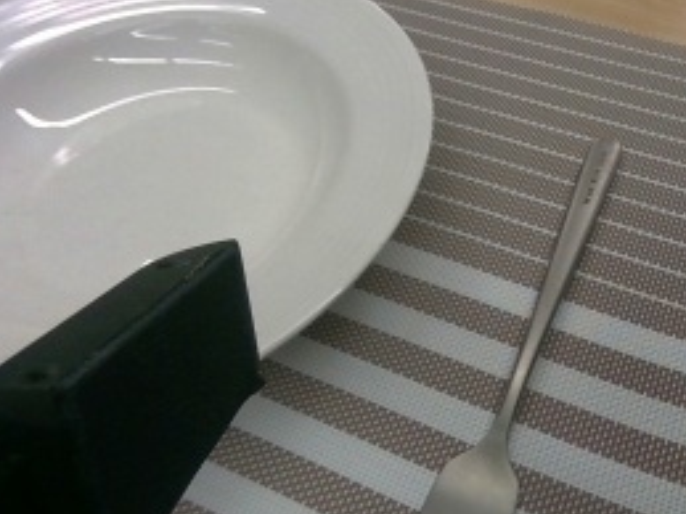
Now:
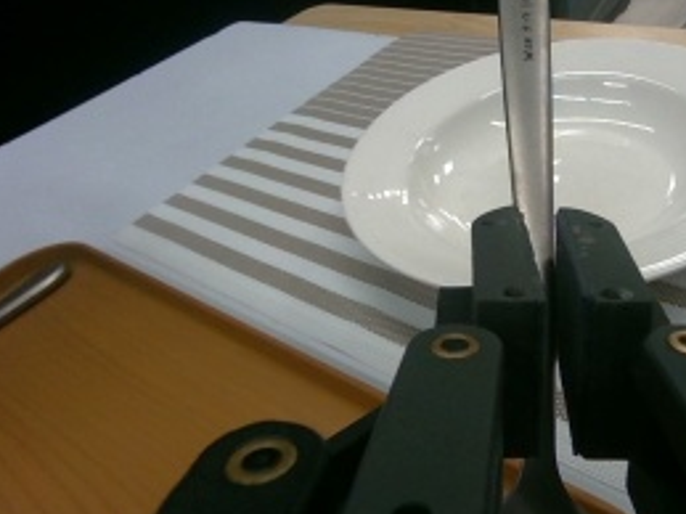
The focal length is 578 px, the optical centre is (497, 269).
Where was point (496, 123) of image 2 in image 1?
[79, 81]
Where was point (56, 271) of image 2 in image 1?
out of view
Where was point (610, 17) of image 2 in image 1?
out of view
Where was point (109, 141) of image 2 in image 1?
out of view
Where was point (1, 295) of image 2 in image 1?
out of view
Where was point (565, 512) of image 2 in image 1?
out of view
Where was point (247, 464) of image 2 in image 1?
on the gripper
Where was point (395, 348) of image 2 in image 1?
out of view
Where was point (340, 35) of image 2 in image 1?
out of view
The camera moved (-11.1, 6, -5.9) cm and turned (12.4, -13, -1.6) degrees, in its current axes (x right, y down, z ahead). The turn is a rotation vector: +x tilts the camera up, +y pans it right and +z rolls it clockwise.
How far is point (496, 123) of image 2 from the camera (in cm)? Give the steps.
In image 1: (79, 81)
Lens distortion: small
Without the rotation = (79, 81) rotated by (-12.4, 13, 1.6) degrees = (269, 218)
Parallax in x = 269 - 496 = -227 px
Pixels from centre = 269 - 497 = -228 px
Depth = (focal length * move right - pixels from centre * move ahead) / parallax = (578 * (-11.1) - (-228) * (-5.9)) / (-227) = (-6415.8 - 1345.2) / (-227) = -7761 / (-227) = 34.2 cm
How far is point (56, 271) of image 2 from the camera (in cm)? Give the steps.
In image 1: out of view, so can't triangulate
Depth by eye ≈ 31.4 cm
